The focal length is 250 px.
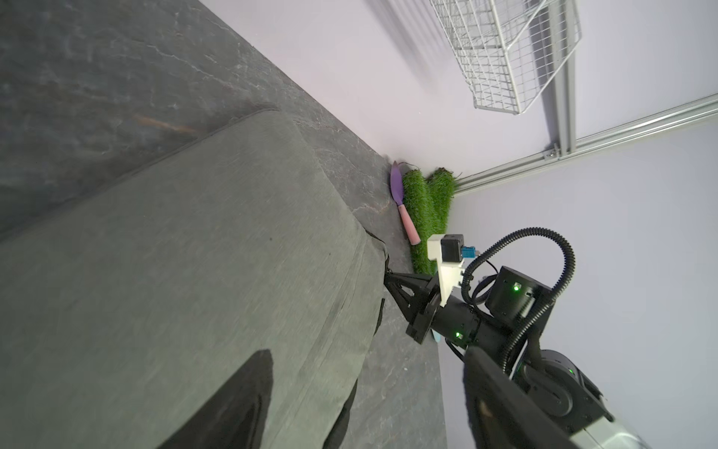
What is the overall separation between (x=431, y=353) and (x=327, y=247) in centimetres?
46.8

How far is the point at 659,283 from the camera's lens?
20.70 inches

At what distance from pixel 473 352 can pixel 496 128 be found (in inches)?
25.43

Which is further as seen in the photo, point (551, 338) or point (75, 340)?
point (551, 338)

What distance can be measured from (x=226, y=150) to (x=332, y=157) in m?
0.217

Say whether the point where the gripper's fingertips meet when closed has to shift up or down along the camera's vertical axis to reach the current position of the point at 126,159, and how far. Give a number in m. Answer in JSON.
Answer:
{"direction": "up", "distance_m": 0.106}

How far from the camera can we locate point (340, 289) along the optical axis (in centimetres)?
35.6

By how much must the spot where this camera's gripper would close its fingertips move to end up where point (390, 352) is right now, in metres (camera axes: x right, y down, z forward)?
(0.058, 0.199, 0.416)

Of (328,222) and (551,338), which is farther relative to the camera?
(551,338)

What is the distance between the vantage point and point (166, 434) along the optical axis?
7.07 inches

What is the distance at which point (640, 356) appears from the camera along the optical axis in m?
0.519

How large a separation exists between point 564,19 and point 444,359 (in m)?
0.715

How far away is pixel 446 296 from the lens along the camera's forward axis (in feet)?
1.102

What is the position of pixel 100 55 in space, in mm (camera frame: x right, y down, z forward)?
(-251, -149, 241)

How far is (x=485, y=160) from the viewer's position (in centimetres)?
72.5

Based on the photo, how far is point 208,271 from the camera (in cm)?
23.2

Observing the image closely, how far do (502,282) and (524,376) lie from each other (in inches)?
3.81

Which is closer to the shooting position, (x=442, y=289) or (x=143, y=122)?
(x=143, y=122)

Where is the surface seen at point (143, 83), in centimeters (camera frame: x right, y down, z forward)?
(-23.0, -13.6, 26.4)

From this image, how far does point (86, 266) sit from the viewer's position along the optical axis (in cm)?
17.8

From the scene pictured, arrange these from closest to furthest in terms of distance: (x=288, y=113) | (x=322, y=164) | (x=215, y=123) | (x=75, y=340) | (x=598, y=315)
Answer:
(x=75, y=340) < (x=215, y=123) < (x=288, y=113) < (x=322, y=164) < (x=598, y=315)

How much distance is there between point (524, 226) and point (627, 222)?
202 millimetres

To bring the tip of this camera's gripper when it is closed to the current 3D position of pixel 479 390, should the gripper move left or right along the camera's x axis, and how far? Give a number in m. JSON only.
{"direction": "right", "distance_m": 0.038}

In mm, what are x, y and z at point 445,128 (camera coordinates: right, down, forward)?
(200, -209, 608)

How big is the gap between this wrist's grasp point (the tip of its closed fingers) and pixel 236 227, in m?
0.222

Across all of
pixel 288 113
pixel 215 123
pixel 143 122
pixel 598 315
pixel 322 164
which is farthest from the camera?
pixel 598 315

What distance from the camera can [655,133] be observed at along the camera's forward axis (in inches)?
22.61
